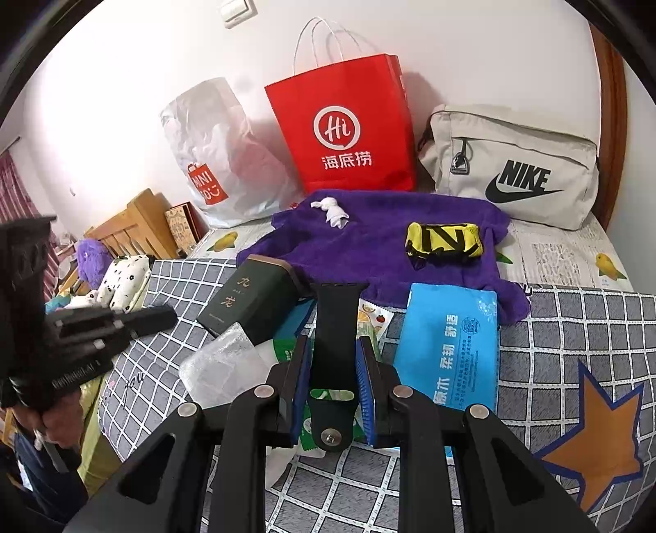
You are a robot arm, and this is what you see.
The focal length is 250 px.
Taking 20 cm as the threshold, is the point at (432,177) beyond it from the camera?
yep

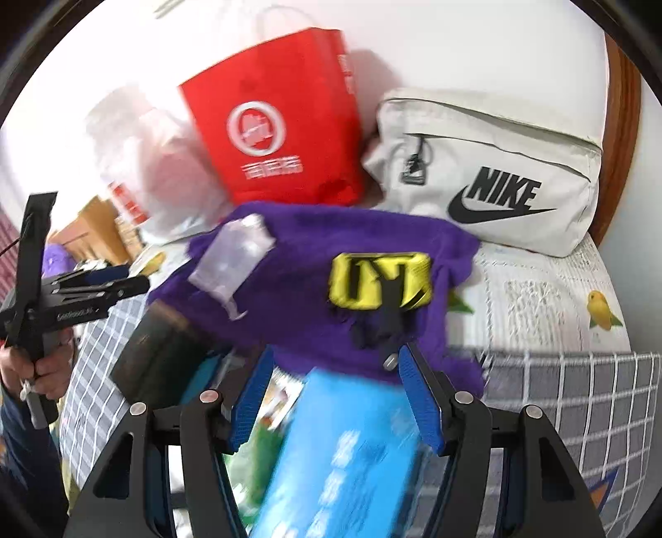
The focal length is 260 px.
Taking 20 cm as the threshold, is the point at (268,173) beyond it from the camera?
yep

